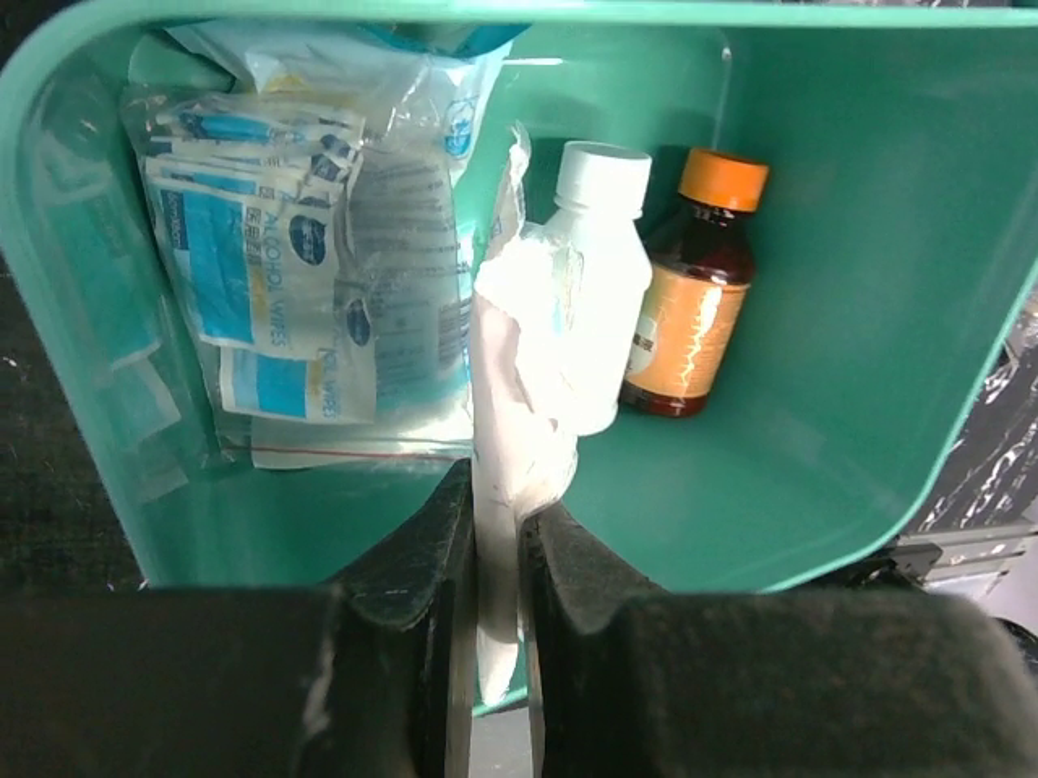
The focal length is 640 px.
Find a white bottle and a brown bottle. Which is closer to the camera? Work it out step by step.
White bottle: pixel (604, 179), depth ~ 19.8 cm
Brown bottle: pixel (701, 255), depth ~ 22.7 cm
Depths: 19.8 < 22.7
Answer: white bottle
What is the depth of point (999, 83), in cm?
15.5
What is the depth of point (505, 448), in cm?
10.9
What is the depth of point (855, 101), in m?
0.19
